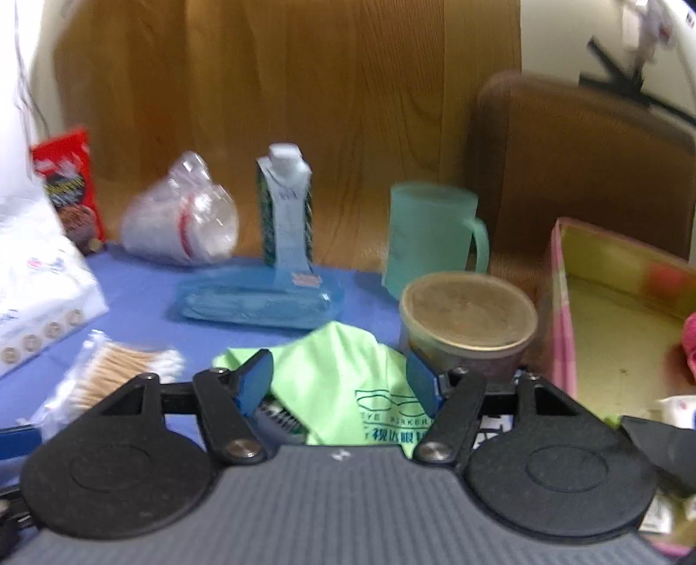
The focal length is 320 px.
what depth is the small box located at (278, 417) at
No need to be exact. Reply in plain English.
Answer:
The depth is 6 inches.
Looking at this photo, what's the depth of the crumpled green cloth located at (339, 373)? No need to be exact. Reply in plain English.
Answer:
About 6 inches.
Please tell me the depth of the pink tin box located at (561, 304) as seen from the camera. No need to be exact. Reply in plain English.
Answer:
I'd estimate 6 inches.
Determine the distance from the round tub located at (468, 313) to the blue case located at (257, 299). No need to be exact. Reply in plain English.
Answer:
Roughly 6 inches.
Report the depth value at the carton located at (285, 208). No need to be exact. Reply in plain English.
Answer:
Approximately 11 inches.
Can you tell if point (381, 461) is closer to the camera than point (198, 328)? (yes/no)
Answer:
Yes
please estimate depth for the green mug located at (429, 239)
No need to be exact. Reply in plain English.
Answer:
Somewhere near 10 inches.
